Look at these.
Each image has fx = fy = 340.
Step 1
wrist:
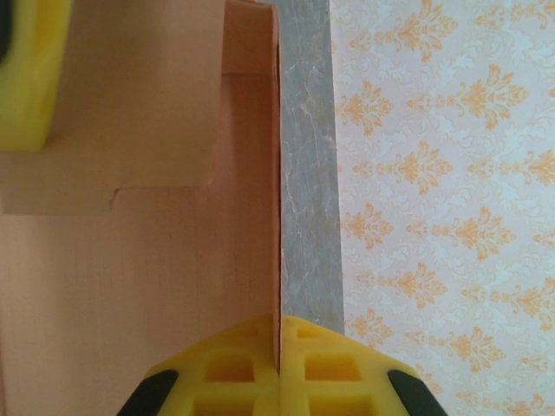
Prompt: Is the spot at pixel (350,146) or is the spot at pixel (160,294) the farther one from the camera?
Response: spot at pixel (350,146)

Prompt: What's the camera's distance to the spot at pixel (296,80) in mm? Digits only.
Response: 308

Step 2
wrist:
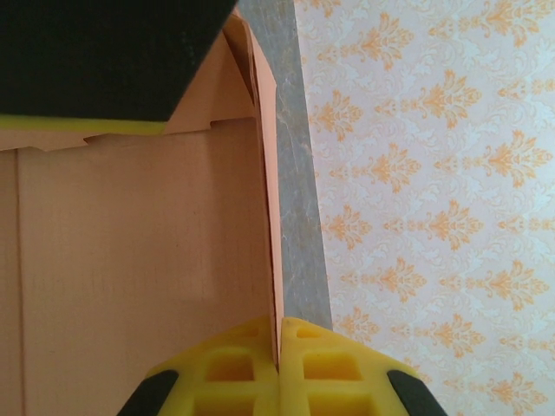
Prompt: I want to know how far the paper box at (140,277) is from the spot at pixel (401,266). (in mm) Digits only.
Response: 369

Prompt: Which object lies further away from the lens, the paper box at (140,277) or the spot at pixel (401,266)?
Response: spot at pixel (401,266)

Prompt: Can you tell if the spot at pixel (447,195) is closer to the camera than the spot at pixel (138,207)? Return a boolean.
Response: False

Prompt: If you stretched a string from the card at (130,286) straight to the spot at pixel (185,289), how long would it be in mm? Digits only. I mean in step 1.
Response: 19

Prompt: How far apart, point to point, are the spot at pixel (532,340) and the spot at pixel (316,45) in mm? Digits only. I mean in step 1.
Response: 391

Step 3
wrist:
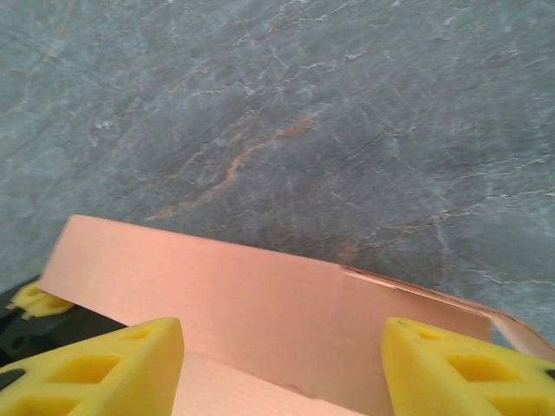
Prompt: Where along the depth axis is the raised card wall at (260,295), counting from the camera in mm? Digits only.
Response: 112

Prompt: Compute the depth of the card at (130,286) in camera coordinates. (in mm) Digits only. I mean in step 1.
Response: 114

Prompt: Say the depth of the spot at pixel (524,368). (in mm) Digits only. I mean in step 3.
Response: 64

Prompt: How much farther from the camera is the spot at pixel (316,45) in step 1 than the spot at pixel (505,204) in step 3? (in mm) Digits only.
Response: 149

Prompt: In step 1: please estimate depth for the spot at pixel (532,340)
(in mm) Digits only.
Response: 365

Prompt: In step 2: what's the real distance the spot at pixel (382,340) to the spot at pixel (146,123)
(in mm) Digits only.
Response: 476

